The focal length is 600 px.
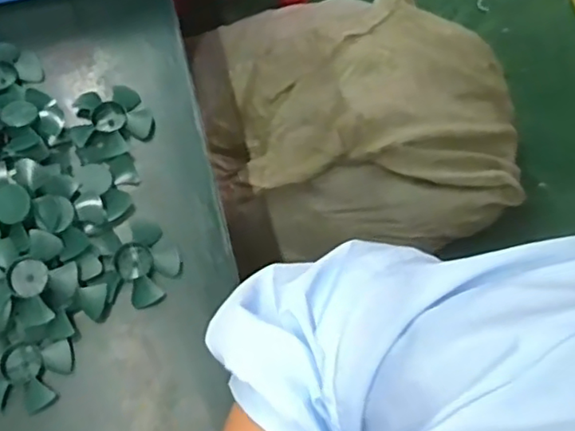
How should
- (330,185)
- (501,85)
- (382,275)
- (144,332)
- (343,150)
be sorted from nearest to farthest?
1. (382,275)
2. (144,332)
3. (343,150)
4. (330,185)
5. (501,85)

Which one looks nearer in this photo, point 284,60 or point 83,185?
point 83,185

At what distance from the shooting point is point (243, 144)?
97.2cm

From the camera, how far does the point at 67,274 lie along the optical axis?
45.7cm

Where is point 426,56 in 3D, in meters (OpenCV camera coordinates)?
(0.244, -0.283, 1.104)

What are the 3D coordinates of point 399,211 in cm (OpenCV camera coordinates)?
(17.4, -0.6, 97.5)

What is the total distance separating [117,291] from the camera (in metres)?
0.470

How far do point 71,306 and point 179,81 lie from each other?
0.741ft

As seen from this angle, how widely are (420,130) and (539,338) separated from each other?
76.2 centimetres

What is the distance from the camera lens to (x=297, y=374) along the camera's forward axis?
365mm

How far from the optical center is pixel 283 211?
1018mm

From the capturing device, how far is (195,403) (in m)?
0.457

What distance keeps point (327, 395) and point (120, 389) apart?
7.36 inches

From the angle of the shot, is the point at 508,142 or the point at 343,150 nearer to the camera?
the point at 343,150

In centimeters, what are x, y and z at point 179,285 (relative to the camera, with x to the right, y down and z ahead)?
(-8.8, 5.7, 48.1)

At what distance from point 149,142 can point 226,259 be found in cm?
13.0

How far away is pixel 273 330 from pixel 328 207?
0.626 metres

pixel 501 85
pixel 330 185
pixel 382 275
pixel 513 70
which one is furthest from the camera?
pixel 513 70

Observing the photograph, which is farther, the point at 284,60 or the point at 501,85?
the point at 501,85

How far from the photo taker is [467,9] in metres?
1.463

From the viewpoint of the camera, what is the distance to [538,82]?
139.7 centimetres

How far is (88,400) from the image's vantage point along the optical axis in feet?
1.477
